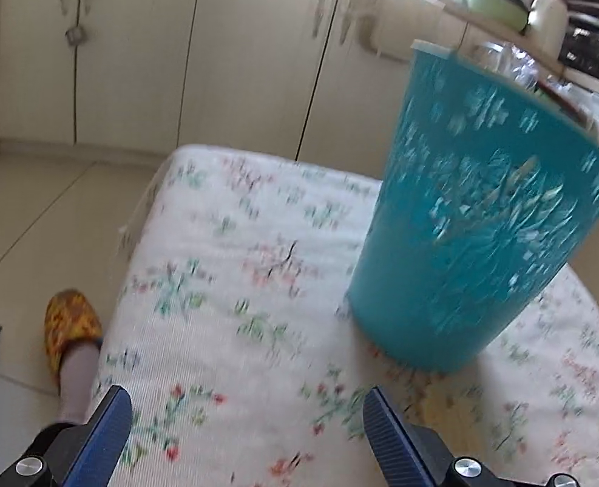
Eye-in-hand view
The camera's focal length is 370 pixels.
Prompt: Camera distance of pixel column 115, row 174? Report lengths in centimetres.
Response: around 108.9 centimetres

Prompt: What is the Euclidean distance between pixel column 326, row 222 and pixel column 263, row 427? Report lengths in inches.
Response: around 7.3 inches

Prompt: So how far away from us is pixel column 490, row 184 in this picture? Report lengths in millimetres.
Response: around 139 millimetres

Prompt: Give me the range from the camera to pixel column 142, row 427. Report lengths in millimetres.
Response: around 129 millimetres

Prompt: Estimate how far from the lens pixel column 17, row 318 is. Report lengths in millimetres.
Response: around 576 millimetres

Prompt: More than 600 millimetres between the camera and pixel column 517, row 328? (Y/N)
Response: N

